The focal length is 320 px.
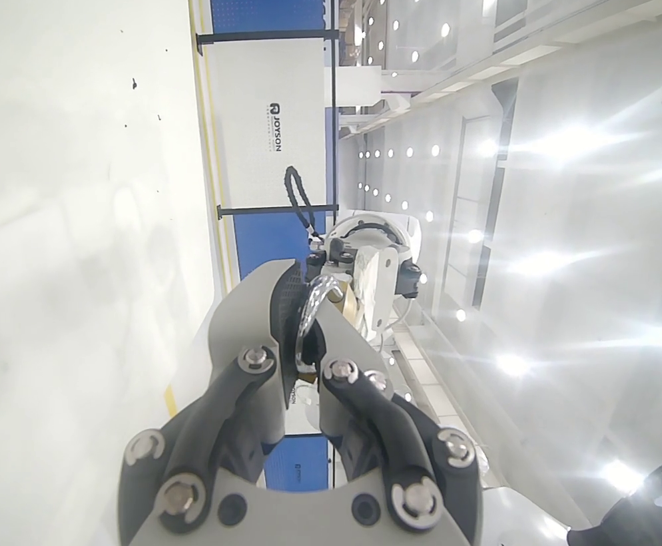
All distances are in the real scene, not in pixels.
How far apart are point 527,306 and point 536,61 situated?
8.897ft

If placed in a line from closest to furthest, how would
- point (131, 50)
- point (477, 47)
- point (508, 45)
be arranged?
point (131, 50)
point (508, 45)
point (477, 47)

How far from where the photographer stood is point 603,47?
110.00 inches

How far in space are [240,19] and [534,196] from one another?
344.3cm

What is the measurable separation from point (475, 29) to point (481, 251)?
9.619 ft

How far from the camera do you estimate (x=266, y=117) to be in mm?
2899

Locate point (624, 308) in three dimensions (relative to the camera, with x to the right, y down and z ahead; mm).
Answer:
(2569, 309, 2813)

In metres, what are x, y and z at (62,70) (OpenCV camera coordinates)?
(-0.217, -0.166, 0.236)

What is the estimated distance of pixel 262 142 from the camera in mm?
2974

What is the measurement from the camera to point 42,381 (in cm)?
20.5

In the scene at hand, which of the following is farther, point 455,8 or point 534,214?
point 455,8

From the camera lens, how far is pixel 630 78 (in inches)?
102.35

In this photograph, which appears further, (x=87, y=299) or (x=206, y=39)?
(x=206, y=39)

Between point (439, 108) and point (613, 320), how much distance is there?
410.5 centimetres

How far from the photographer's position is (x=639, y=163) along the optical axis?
102.63 inches

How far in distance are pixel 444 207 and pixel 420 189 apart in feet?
2.71

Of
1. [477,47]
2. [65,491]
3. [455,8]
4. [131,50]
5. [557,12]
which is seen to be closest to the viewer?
[65,491]

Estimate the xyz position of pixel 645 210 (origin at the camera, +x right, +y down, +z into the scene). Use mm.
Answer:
(2538, -510, 2604)

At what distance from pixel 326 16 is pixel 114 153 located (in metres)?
3.10

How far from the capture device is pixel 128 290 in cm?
33.7

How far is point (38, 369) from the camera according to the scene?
0.20m

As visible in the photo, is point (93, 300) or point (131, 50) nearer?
point (93, 300)

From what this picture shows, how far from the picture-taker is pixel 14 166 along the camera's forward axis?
0.624 ft
